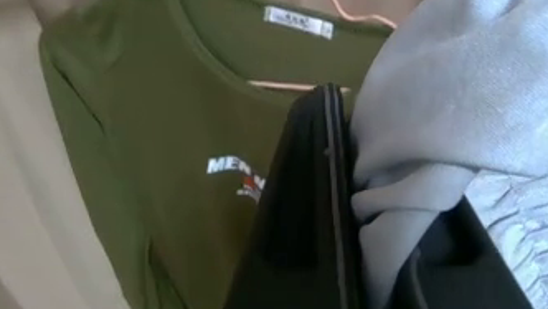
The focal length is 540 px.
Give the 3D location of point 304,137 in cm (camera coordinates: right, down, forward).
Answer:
(0.6, -0.4, 10.8)

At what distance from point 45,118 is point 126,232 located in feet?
0.603

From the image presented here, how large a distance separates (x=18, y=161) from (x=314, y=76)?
0.399 m

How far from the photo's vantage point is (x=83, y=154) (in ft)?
2.128

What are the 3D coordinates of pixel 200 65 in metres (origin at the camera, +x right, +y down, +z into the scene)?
(-0.070, -0.087, 0.522)

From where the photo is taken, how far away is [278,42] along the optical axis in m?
0.491

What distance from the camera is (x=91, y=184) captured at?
67.5cm

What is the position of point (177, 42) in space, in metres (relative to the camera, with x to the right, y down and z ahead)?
(-0.090, -0.107, 0.514)

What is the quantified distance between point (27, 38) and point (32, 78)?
4.5cm

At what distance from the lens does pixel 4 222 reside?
753mm

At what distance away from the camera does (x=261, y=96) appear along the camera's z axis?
52.6cm

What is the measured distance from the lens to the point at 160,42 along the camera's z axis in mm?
520

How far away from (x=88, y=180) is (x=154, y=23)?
25.0 cm

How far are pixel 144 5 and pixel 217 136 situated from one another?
15.3 cm

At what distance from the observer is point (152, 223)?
2.350 feet

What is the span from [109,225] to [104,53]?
253 mm

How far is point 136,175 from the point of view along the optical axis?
66.0cm

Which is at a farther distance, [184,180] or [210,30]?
[184,180]

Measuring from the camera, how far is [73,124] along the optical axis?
0.624 meters

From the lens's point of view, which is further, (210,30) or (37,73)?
(37,73)
